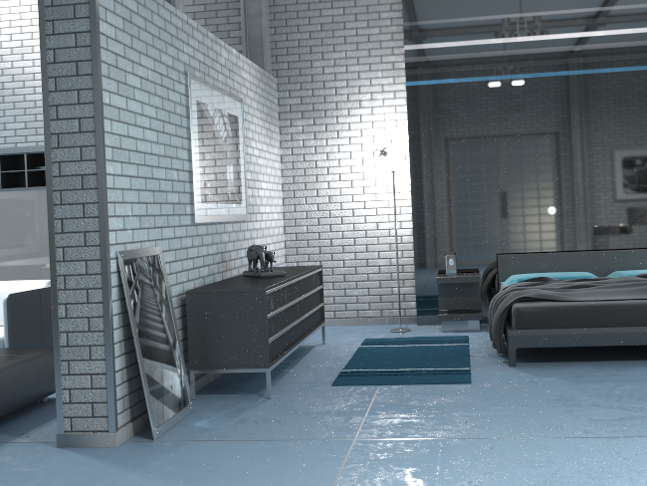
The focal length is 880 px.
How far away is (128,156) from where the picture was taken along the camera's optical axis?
189 inches

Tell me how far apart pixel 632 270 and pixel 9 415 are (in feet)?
17.6

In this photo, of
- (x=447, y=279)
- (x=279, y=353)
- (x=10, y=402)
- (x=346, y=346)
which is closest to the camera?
(x=10, y=402)

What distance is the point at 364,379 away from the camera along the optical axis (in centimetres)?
589

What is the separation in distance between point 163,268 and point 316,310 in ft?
7.43

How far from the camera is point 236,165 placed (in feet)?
23.1

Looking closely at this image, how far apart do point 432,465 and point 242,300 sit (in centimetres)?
195

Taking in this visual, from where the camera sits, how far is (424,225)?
853 cm

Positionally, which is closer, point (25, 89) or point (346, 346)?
point (346, 346)

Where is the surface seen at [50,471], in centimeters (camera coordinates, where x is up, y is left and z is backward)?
(-104, 125, -409)

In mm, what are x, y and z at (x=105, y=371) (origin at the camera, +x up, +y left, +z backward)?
(-648, 1100, -4478)

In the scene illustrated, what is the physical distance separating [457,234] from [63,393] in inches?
190

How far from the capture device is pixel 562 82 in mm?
8274

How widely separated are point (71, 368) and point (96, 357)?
149mm

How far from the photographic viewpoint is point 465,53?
840 centimetres

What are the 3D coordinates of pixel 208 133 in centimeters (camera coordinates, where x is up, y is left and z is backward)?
(78, 82, -628)

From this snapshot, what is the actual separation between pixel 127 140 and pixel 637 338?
3.62m

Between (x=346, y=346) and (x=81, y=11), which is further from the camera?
(x=346, y=346)

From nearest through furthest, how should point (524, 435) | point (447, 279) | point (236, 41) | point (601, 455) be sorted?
1. point (601, 455)
2. point (524, 435)
3. point (447, 279)
4. point (236, 41)

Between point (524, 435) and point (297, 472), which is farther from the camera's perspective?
point (524, 435)

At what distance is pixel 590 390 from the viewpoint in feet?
17.2

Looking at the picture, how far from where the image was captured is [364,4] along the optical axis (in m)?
8.68

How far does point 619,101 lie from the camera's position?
8.20 m
